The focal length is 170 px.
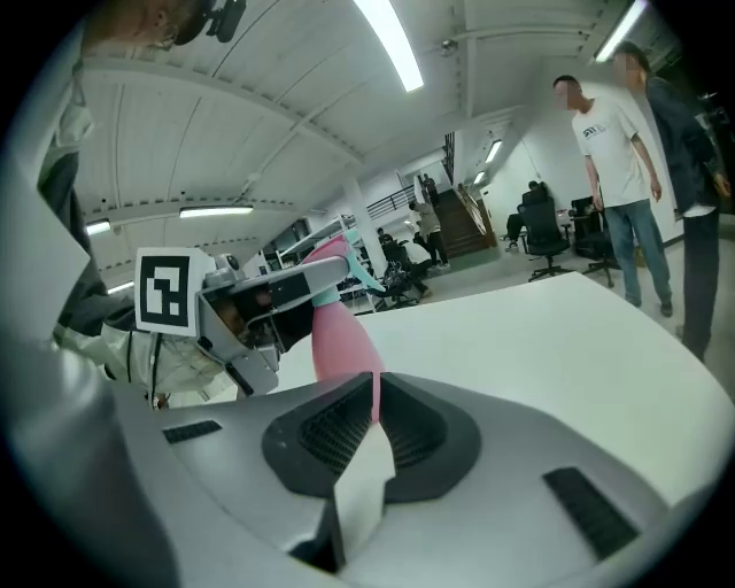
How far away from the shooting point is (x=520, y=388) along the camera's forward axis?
0.155 m

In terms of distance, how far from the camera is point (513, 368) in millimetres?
188

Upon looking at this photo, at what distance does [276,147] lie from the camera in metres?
1.748

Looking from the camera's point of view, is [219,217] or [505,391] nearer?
[505,391]

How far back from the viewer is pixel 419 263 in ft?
9.615

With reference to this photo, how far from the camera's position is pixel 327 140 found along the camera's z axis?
1.882 meters

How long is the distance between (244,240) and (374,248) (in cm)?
328.5

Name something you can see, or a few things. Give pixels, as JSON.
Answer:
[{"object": "bottle", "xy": [341, 342]}]

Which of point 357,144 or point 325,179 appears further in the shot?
point 325,179

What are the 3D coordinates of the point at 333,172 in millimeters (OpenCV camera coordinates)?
(-705, -2204, 2880)

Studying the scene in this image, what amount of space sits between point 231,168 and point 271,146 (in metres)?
0.643

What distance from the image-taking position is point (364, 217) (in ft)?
9.811

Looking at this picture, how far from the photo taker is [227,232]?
9.946 ft

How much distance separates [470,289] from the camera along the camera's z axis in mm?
2410

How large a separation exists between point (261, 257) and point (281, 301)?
501.1 cm

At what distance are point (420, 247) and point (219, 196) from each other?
356.0cm

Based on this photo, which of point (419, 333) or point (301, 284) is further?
point (419, 333)

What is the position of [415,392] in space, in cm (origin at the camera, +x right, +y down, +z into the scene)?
(2.1, 4.9, 7.4)
